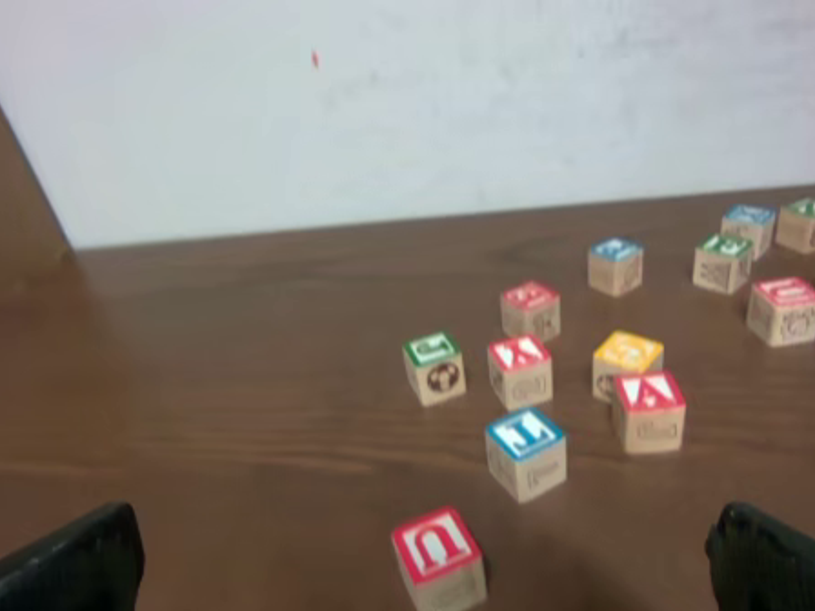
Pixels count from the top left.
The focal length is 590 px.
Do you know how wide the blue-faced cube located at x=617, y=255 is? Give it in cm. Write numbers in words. Four centimetres.
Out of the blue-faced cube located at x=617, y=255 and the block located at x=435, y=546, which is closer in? The block.
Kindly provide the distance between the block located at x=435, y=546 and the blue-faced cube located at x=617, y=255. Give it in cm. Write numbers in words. Twenty-seven centimetres.
